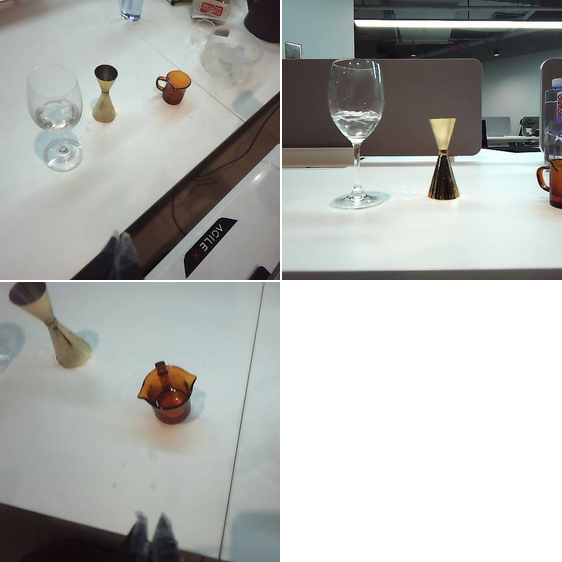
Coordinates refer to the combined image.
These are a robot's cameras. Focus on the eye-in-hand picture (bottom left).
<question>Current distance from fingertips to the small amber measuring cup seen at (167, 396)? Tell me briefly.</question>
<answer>294 mm.</answer>
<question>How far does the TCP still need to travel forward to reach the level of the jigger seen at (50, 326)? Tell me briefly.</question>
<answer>Close to 304 mm.</answer>
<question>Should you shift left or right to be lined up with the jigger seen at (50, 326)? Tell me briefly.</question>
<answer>Left for the jigger seen at (50, 326).</answer>
